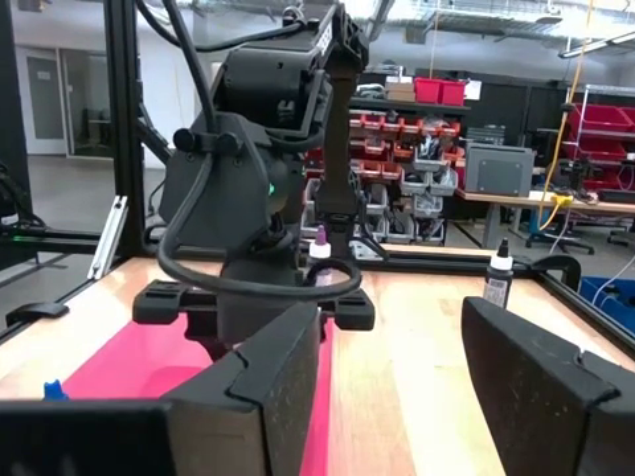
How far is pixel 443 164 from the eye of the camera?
2.088m

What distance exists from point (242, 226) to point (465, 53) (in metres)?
4.555

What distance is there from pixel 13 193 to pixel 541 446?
83.2 centimetres

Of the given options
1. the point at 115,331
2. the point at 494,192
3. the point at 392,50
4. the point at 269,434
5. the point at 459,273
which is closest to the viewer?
the point at 269,434

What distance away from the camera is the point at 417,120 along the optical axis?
2167 millimetres

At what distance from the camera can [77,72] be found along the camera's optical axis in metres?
4.040

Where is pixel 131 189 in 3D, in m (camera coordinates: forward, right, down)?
(0.717, -0.299, -0.078)

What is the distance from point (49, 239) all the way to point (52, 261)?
7.254 ft

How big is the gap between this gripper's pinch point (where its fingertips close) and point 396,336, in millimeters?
448

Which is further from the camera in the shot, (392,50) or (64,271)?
(392,50)

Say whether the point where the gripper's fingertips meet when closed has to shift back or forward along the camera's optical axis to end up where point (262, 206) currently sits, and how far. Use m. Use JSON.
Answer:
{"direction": "forward", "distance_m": 0.125}

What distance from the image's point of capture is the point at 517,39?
13.409 feet

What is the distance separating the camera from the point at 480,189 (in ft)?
6.675

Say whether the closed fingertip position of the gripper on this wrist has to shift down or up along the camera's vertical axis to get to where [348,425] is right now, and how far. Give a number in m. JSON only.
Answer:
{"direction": "down", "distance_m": 0.145}

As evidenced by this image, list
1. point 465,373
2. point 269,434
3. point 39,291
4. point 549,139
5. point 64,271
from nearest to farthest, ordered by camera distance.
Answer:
point 269,434, point 465,373, point 39,291, point 64,271, point 549,139

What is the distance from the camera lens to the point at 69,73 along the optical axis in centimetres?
403.2

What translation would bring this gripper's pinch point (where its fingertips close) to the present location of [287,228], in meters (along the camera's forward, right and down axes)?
(0.209, -0.039, -0.026)

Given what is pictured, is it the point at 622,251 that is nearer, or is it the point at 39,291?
the point at 39,291

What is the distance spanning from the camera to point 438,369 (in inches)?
18.26

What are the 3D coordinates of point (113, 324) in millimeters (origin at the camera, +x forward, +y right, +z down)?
(533, -245, 104)

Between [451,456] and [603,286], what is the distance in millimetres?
2480

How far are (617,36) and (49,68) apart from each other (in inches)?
208.56

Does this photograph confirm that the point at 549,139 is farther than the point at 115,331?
Yes

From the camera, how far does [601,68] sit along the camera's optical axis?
4.101 metres

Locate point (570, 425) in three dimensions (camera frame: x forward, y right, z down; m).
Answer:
(0.061, 0.038, 0.028)

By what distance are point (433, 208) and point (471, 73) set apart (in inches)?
90.23

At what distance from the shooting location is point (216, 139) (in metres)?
0.234
